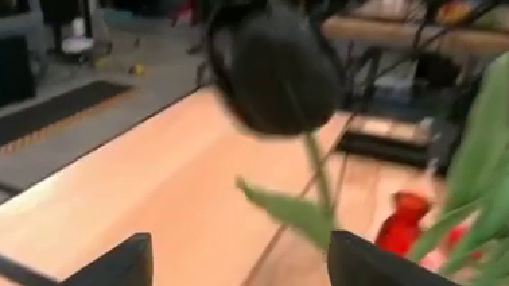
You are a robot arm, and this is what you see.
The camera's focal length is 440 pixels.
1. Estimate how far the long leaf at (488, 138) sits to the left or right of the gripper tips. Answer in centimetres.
13.3 centimetres to the right, more or less.
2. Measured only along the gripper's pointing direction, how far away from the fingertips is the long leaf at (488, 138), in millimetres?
The long leaf at (488, 138) is 117 millimetres ahead.
